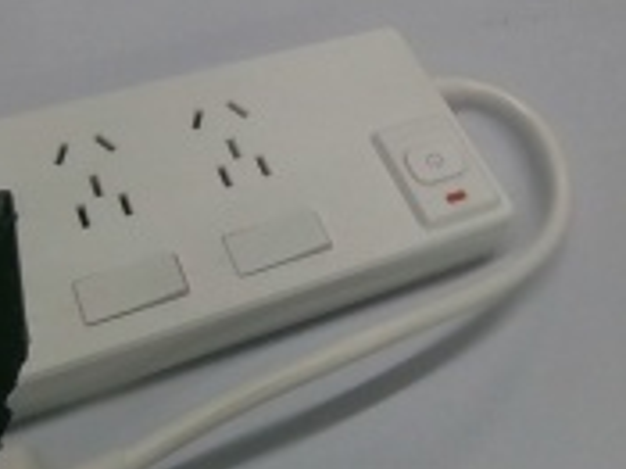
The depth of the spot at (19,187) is twenty-two centimetres.
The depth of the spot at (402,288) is twenty-six centimetres.
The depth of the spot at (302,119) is twenty-five centimetres.
